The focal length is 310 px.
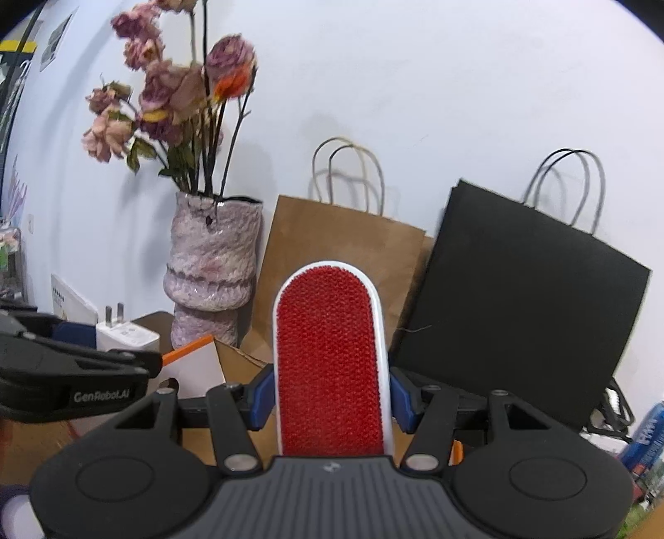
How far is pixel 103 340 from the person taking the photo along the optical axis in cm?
17.0

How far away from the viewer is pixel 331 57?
0.356 metres

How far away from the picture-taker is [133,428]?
0.067m

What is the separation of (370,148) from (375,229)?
0.426 feet

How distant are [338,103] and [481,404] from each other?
1.395 ft

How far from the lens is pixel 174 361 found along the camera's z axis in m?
0.310

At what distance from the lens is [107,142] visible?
270 millimetres

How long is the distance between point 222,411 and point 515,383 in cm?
30.0

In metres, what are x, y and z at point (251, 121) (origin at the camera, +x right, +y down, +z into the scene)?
(-0.131, -0.285, 0.421)

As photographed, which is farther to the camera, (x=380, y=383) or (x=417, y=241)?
(x=417, y=241)

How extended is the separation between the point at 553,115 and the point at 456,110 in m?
0.141

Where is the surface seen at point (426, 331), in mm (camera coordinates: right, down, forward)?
(92, 32, 297)

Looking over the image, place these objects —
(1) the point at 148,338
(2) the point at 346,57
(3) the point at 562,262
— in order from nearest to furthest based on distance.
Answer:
1. (1) the point at 148,338
2. (3) the point at 562,262
3. (2) the point at 346,57

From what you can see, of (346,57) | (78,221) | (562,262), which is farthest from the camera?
(78,221)

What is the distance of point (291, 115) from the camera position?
0.400m

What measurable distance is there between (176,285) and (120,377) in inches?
11.54

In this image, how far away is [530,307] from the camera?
0.259m

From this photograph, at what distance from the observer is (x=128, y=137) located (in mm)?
291

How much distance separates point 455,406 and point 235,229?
34.4 cm

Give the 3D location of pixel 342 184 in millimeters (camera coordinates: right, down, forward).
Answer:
(12, -157, 401)

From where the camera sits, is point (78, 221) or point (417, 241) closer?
point (417, 241)

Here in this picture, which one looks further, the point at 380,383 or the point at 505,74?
the point at 505,74

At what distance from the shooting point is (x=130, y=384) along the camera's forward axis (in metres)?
0.112
